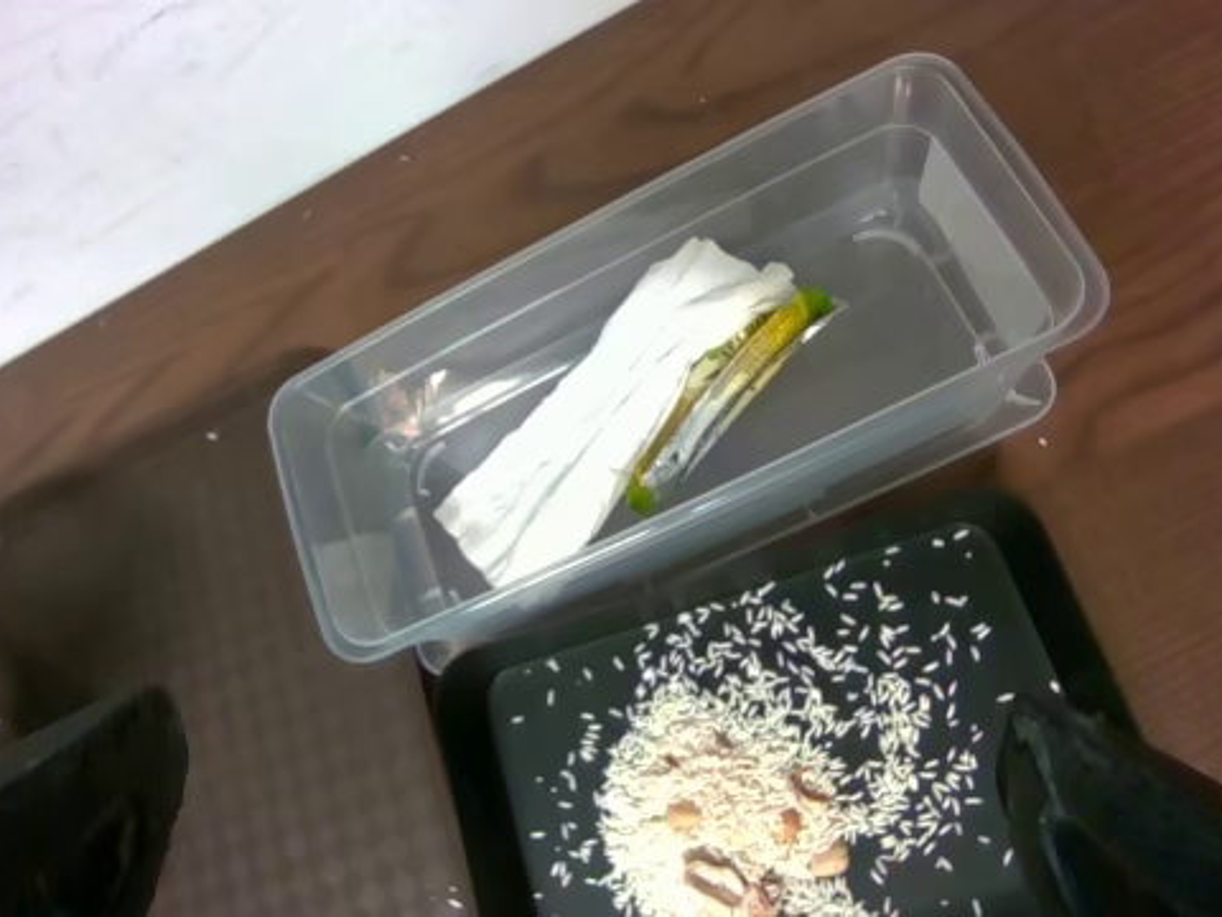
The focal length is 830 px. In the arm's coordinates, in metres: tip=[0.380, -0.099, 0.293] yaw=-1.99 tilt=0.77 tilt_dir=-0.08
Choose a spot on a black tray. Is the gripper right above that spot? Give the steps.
Black tray: at (999, 564)
Spot straight below the gripper: (784, 716)
Error right in the image ≈ 0.095 m
Error up in the image ≈ 0.065 m
Image right, in the arm's axes = (cos(yaw), sin(yaw)) = (cos(-1.99), sin(-1.99)) = (-0.407, -0.913)
Image up, in the arm's axes = (-sin(yaw), cos(yaw)) = (0.913, -0.407)
Move = error right * image right + error up * image up = 0.095 * (-0.407, -0.913) + 0.065 * (0.913, -0.407) = (0.021, -0.113) m
New position = tip + move = (0.380, -0.099) + (0.021, -0.113) = (0.401, -0.212) m
Length of the move = sqrt(0.021^2 + (-0.113)^2) = 0.115 m
Lined up (within 0.02 m)? 0.115 >= 0.02, so no
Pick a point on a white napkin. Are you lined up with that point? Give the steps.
White napkin: at (523, 513)
Spot straight below the gripper: (784, 716)
Error right in the image ≈ -0.119 m
Error up in the image ≈ 0.095 m
Image right, in the arm's axes = (cos(yaw), sin(yaw)) = (cos(-1.99), sin(-1.99)) = (-0.407, -0.913)
Image up, in the arm's axes = (-sin(yaw), cos(yaw)) = (0.913, -0.407)
Move = error right * image right + error up * image up = -0.119 * (-0.407, -0.913) + 0.095 * (0.913, -0.407) = (0.135, 0.070) m
New position = tip + move = (0.380, -0.099) + (0.135, 0.070) = (0.515, -0.029) m
Length of the move = sqrt(0.135^2 + 0.070^2) = 0.152 m
Lined up (within 0.02 m)? 0.152 >= 0.02, so no
